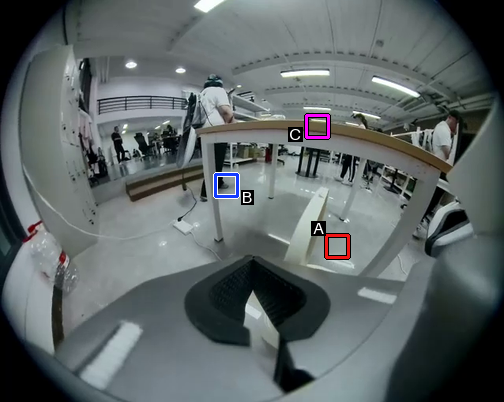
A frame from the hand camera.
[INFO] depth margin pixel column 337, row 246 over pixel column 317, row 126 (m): 0.55
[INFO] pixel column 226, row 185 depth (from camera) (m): 1.85
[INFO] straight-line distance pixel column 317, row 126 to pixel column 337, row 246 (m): 0.95
